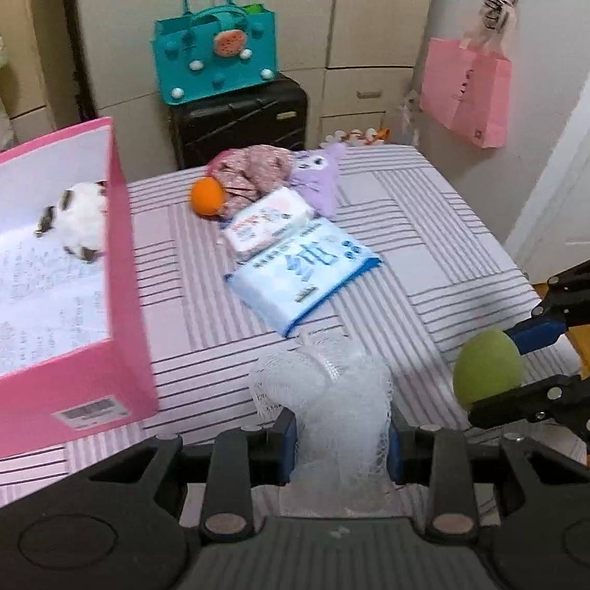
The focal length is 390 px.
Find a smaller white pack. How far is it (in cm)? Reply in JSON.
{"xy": [267, 221], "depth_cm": 35.2}
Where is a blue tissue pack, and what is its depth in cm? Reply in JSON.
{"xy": [304, 273], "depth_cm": 33.8}
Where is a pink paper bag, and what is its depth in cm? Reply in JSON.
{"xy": [467, 96], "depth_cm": 89.8}
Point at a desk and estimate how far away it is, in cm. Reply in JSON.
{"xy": [436, 219], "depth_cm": 43.5}
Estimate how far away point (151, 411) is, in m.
0.256
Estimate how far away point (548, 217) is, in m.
0.991
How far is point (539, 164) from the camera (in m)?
0.838
